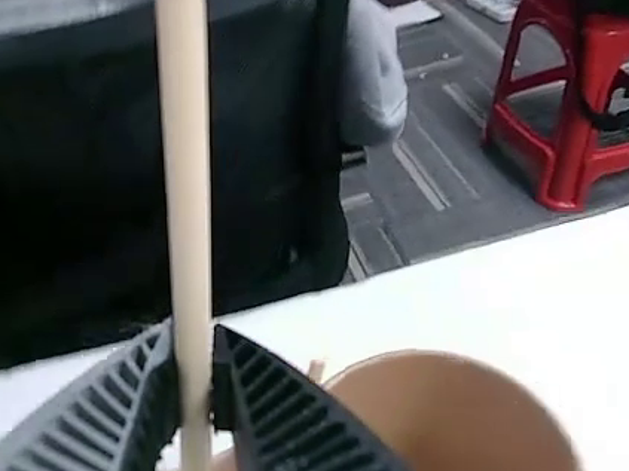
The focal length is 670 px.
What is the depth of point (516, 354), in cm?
39.5
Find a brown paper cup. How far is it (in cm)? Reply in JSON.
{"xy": [466, 425], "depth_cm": 20.9}
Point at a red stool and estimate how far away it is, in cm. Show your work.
Position in the image: (571, 161)
Opposite edges: (566, 209), (615, 18)
Span in the image = √((615 − 566)² + (209 − 18)²) = 197 px
True span ≈ 38.9 cm
Depth = focal length × true span / span in the image = 670 × 38.9 / 197 = 132.3 cm
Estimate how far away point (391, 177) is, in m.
1.51
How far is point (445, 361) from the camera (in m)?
0.20
